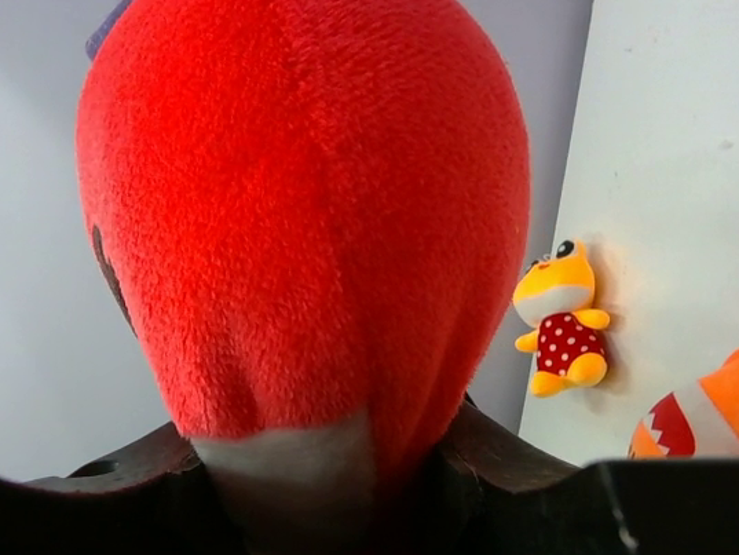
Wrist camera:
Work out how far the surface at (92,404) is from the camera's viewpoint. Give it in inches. 29.1 in
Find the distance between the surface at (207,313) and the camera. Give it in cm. 7.1 cm
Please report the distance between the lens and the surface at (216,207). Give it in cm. 7.0 cm
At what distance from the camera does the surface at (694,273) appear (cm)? 52.4 cm
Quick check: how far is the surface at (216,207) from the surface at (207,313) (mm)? 14 mm
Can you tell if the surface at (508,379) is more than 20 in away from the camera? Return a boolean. true
